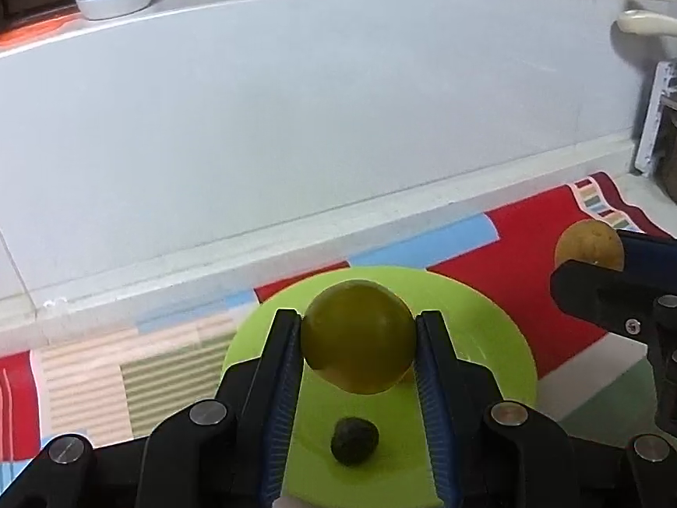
true width of the round green fruit at 358,335 (centimetres):
2.8
depth of the brown fruit at 588,246 (centimetres):
15.0
the round green fruit at 358,335 depth (from camera) (centimetres):
11.0
deeper object, the lime-green plate vs the small dark fruit at 354,440:
lime-green plate
